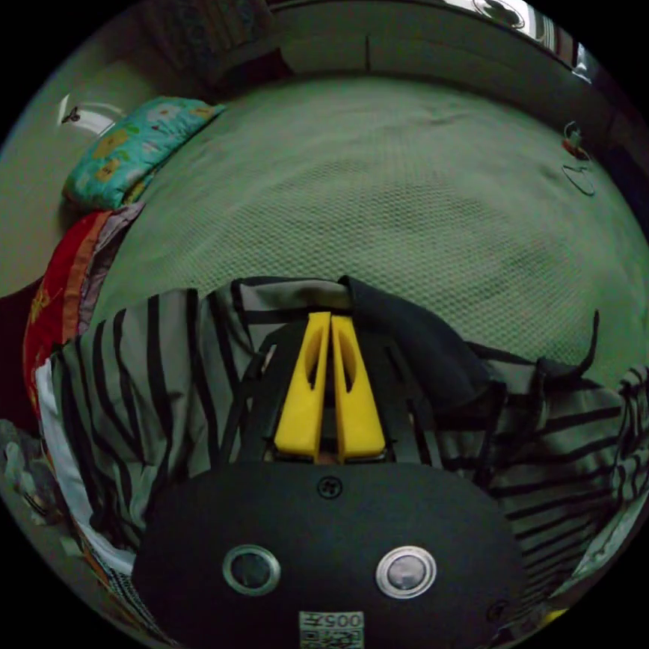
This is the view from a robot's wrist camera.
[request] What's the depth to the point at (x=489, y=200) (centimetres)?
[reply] approximately 19.6 cm
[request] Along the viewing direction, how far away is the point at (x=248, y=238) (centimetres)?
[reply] approximately 22.7 cm
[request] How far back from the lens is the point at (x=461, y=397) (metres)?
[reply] approximately 0.114 m
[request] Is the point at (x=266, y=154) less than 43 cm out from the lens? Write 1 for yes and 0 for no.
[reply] 1
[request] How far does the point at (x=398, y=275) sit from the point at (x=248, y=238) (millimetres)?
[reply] approximately 172 mm
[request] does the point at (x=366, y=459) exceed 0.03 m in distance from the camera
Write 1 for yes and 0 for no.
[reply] 1
